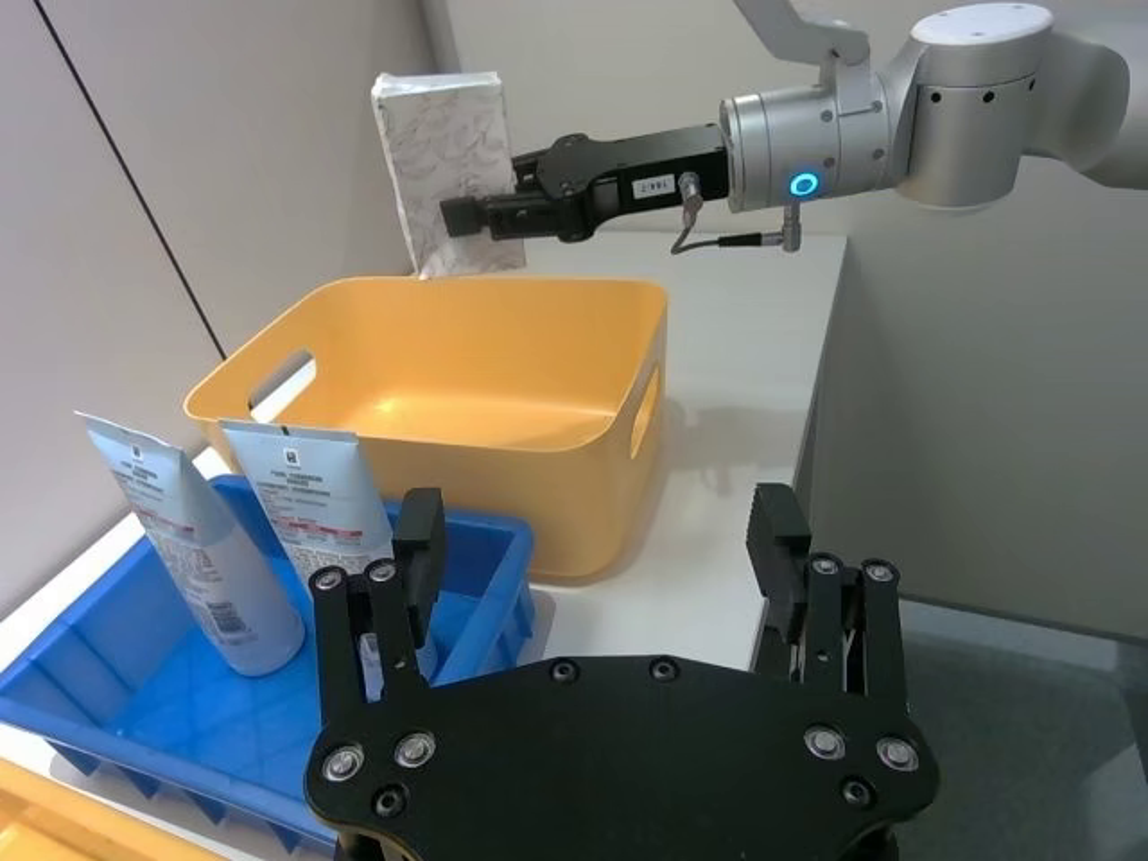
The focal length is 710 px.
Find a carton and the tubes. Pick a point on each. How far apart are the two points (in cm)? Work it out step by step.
Carton: pixel (445, 144), depth ≈ 34.9 cm
Tubes: pixel (182, 521), depth ≈ 33.8 cm
Gap in the image plane ≈ 22.4 cm
Depth gap = 34.9 − 33.8 = 1.1 cm
Total distance = √(gap in the image plane² + depth gap²) = √(22.4² + 1.1²) = 22.4 cm
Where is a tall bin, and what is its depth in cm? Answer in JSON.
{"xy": [449, 384], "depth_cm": 59.5}
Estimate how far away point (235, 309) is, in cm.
60.5
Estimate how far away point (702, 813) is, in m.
0.10
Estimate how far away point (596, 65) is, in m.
0.81
